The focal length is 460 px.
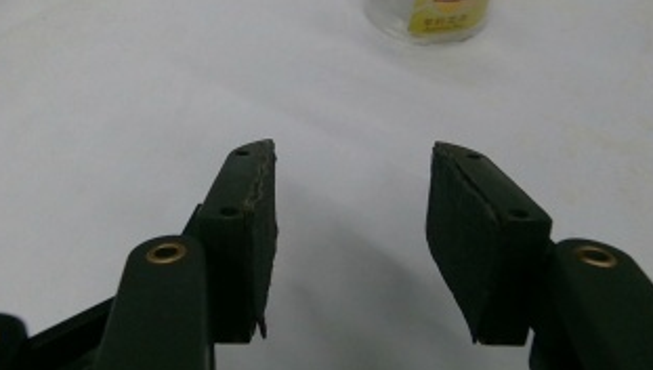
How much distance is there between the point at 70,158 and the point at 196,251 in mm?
94

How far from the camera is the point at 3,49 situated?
0.169 meters

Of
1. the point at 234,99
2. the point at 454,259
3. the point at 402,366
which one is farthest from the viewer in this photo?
the point at 234,99

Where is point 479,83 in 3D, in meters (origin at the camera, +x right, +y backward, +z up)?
(0.053, -0.156, 0.035)

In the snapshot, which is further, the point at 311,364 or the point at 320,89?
the point at 320,89

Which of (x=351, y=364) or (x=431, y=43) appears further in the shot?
(x=431, y=43)

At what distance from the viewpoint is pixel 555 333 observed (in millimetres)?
65

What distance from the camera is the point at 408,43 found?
0.168 metres

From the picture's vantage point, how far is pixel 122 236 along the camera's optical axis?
0.125 metres

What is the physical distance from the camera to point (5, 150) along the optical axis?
0.142 m

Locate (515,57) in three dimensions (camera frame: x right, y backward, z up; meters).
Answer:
(0.068, -0.163, 0.046)

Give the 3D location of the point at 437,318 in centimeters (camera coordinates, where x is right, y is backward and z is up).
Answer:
(2.7, -11.2, -3.2)

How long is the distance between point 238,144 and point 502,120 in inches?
3.33

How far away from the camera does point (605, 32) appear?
170 mm

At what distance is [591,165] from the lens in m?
0.137

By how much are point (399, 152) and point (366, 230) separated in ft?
0.095

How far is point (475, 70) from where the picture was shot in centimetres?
16.0

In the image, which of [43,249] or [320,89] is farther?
[320,89]

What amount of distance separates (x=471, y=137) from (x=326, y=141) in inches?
1.78

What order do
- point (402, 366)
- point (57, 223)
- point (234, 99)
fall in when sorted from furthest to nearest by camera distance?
point (234, 99)
point (57, 223)
point (402, 366)

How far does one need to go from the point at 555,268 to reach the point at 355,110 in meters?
0.094

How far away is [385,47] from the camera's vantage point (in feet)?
0.546

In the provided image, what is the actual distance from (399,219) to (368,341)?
0.034m
